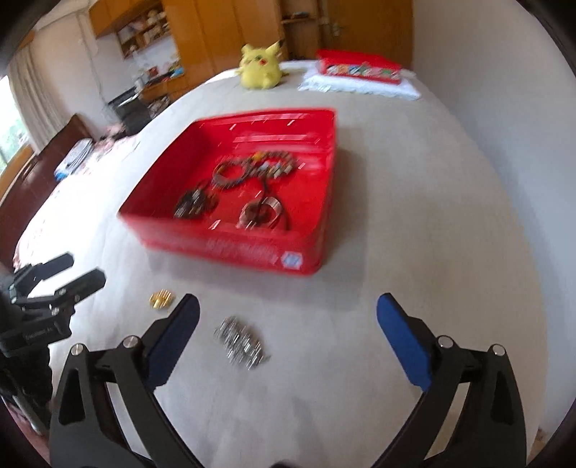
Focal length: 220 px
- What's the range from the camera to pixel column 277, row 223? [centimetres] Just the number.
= 25.1
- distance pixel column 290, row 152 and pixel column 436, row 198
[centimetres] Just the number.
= 22.8
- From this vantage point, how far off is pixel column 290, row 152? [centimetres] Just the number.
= 32.9
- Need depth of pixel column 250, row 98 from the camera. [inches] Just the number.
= 20.7
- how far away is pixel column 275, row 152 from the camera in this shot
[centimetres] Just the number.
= 32.4
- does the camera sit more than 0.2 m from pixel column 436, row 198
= Yes
